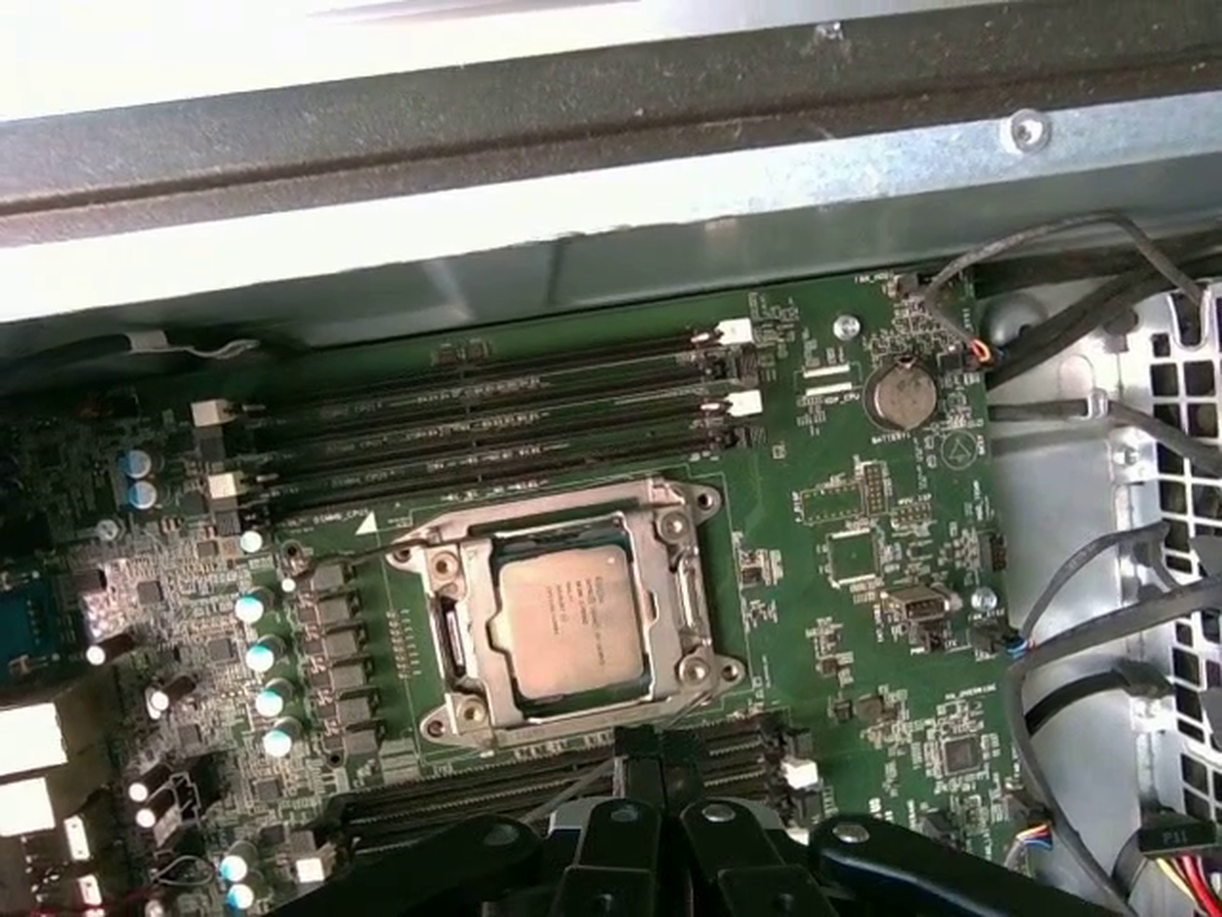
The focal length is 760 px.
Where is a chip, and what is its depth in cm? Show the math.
Pixel: (566, 629)
Edge pixels: (494, 634), (634, 612)
Size in pixels = √((634 − 494)² + (634 − 612)²) = 142 px
Actual size ≈ 4.2 cm
Depth = focal length × actual size / size in pixels = 760 × 4.2 / 142 = 22.5 cm
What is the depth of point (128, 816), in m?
0.225
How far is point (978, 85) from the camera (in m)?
0.083
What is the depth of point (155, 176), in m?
0.075
